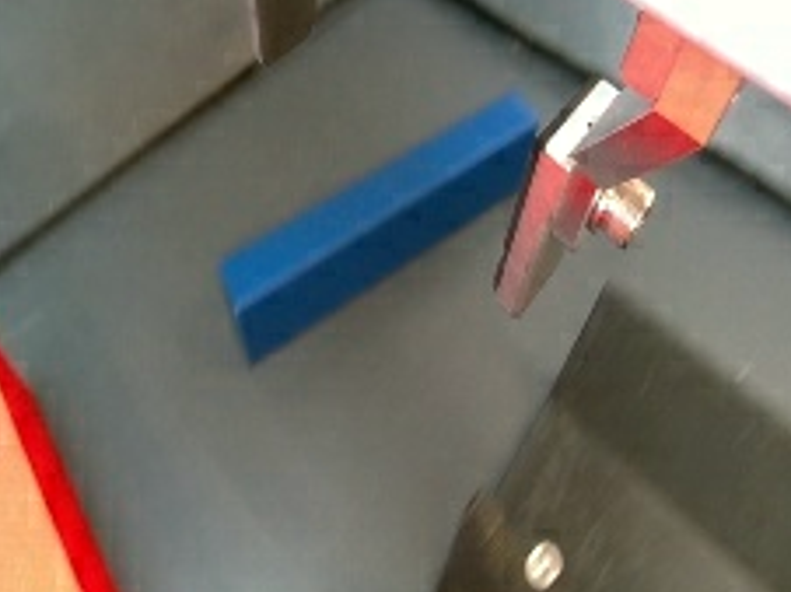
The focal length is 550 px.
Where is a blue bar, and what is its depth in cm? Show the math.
Position in the image: (372, 239)
Edges: (232, 315), (533, 116)
Apparent size = sqrt((533 - 232)^2 + (315 - 116)^2) = 361 px
True size ≈ 15.0 cm
Depth = focal length * true size / apparent size = 550 * 15.0 / 361 = 22.9 cm
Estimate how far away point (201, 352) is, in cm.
23.0
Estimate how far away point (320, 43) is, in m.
0.33
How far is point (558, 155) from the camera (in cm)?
10.7
